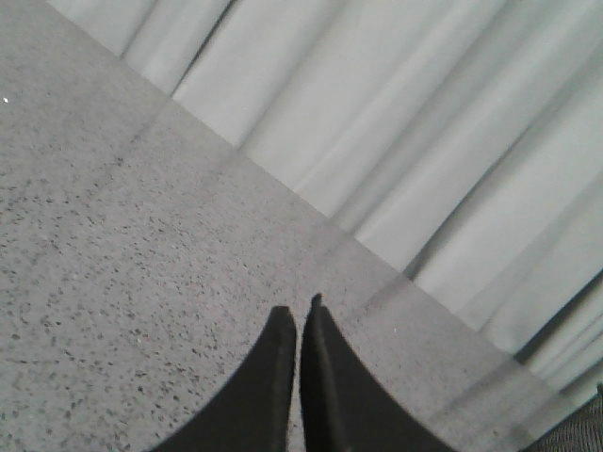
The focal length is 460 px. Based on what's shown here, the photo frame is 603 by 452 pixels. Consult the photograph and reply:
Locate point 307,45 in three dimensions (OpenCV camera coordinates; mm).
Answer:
(7, -205, 589)

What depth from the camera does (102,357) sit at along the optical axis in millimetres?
204

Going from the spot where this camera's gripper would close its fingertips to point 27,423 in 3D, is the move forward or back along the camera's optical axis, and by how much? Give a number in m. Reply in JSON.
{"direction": "forward", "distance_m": 0.045}

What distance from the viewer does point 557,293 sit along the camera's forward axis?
71.0 cm

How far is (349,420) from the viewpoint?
0.068 m

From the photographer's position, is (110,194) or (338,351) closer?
(338,351)

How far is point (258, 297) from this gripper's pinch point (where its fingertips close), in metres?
0.224

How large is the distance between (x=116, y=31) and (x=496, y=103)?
470 millimetres

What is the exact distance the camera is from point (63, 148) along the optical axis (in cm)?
32.1

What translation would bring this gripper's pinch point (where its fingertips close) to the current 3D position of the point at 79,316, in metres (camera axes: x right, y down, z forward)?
(-0.101, 0.017, 0.097)

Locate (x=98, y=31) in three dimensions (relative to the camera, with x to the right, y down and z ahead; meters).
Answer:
(-0.248, -0.214, 0.570)

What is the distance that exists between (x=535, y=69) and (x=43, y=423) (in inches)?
23.11

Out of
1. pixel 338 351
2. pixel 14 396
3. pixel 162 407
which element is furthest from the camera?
pixel 162 407

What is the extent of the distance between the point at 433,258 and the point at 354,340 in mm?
326

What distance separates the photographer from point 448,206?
2.139 feet

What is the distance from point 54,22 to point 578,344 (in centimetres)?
83.9

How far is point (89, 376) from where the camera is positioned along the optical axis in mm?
193

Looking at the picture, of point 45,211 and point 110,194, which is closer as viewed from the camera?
point 45,211

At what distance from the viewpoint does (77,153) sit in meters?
0.328

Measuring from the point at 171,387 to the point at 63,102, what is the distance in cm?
26.9

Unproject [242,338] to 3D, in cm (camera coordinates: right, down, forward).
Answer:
(-3.6, 8.0, 28.3)

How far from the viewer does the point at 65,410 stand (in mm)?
175

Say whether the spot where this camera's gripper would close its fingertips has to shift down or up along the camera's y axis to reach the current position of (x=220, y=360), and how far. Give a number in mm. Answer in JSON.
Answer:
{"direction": "down", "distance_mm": 50}

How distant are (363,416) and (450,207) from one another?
2.031ft

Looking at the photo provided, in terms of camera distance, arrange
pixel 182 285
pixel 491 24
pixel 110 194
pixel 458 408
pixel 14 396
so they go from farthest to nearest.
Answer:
pixel 491 24 > pixel 458 408 > pixel 110 194 > pixel 182 285 > pixel 14 396

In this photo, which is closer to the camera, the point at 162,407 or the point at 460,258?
the point at 162,407

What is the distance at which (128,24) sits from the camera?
0.566 meters
